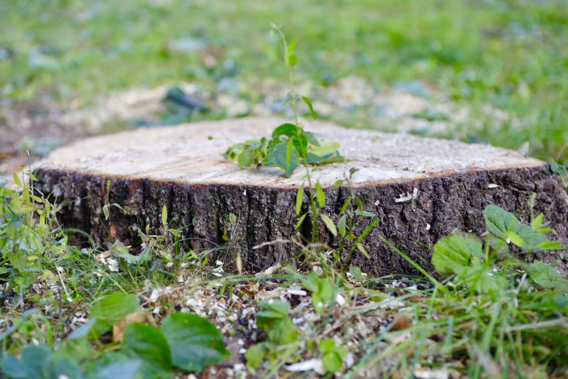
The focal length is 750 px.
<question>What width must the gripper clear to close on the green leaf at (193, 341)?</question>
<answer>Looks like 48 millimetres.</answer>
<question>depth from camera for the vine stem at (301, 129)</question>
<answer>Close to 762 millimetres.</answer>
<question>I'm curious how long the vine stem at (301, 129) is.</question>
<answer>It comes to about 210 millimetres.</answer>
<question>What's the depth of the dry leaf at (129, 321) in this frame?</question>
<answer>Somewhere near 662 millimetres.</answer>
